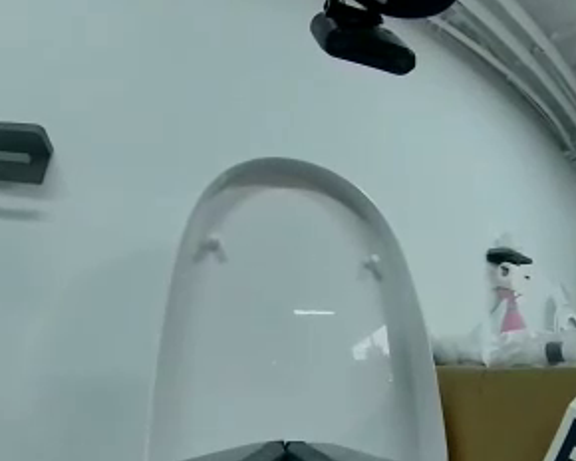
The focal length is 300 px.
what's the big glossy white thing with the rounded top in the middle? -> It looks like a raised toilet lid.
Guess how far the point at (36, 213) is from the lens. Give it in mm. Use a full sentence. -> The image puts the point at (36, 213) at a depth of 588 millimetres.
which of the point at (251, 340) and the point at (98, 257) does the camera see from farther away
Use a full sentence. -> Of the point at (251, 340) and the point at (98, 257), the one with the larger depth is the point at (98, 257).
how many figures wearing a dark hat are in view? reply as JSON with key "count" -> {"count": 1}
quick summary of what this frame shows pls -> A raised white toilet lid stands against a pale wall, with a black device overhead and a plush-like figure in a dark hat on a brown box at right.
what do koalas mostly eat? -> Koalas mostly eat eucalyptus leaves.
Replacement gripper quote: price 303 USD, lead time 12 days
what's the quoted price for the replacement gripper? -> 303 USD
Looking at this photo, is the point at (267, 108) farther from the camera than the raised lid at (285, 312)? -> yes
